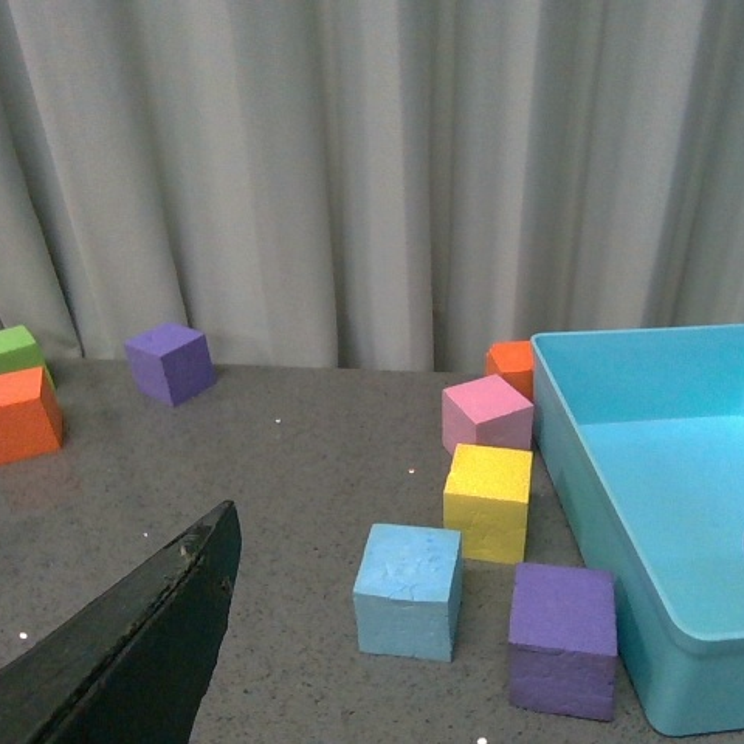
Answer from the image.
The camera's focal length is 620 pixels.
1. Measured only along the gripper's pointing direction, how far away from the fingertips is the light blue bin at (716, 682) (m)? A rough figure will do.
0.12 m from the fingertips.
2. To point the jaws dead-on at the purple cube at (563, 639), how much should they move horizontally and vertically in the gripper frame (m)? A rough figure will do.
The in-plane displacement from the gripper axis to the purple cube at (563, 639) amounts to 0.06 m to the right and 0.22 m down.
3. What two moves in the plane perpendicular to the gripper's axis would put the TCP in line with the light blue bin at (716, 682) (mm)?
The gripper should go 137 mm to the right and 218 mm down.
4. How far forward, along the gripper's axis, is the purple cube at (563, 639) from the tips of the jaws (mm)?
The purple cube at (563, 639): 141 mm.
